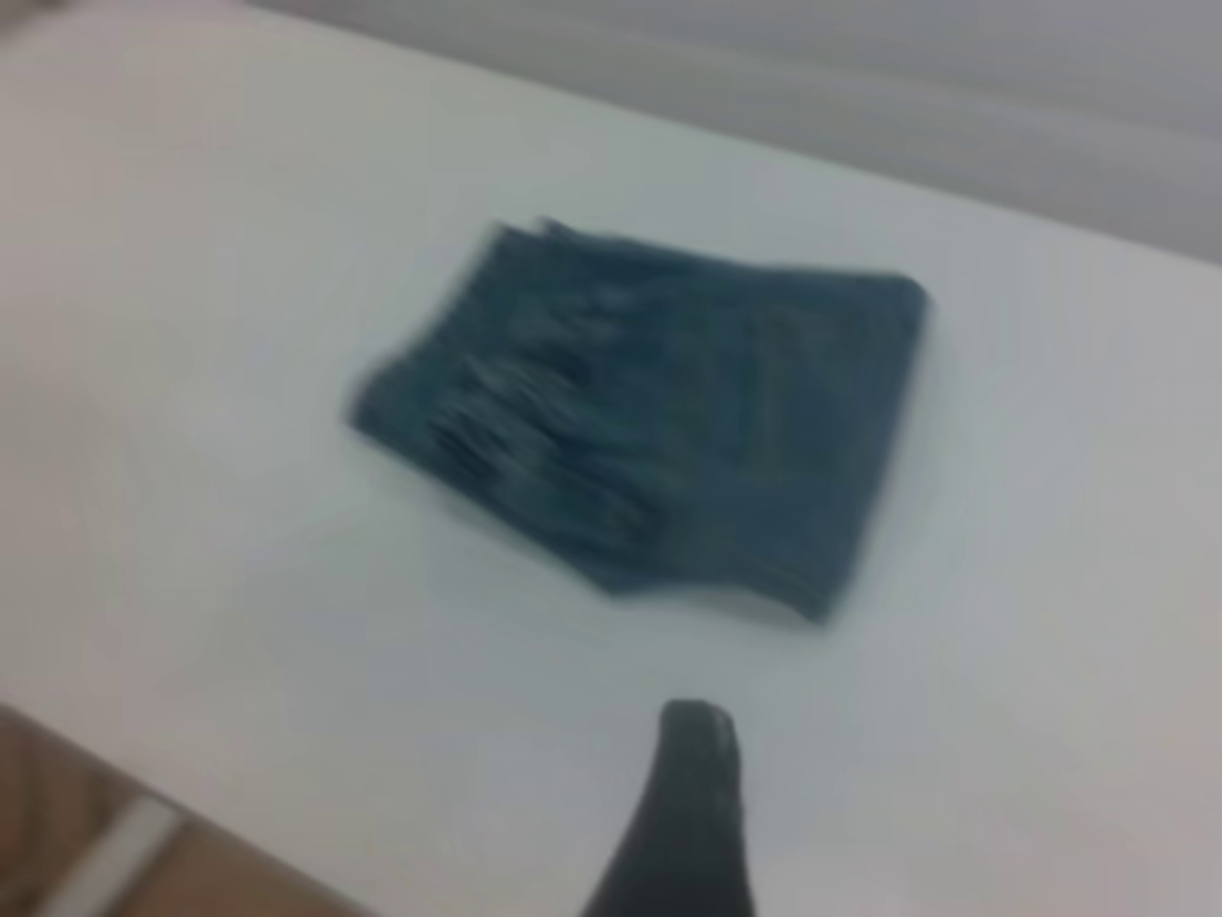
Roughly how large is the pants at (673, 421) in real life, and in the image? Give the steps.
True size ≈ 28.9 cm
Edges: (373, 375), (888, 455)
Apparent size = √((888 - 373)² + (455 - 375)²) = 521 px
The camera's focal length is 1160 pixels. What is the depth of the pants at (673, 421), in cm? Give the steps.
Depth = focal length × true size / apparent size = 1160 × 28.9 / 521 = 64.3 cm
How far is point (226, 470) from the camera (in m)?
0.635
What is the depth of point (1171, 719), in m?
0.515
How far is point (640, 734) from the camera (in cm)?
52.2
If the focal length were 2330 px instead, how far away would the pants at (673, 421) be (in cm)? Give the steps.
Depth = focal length × true size / apparent size = 2330 × 28.9 / 521 = 129.2 cm
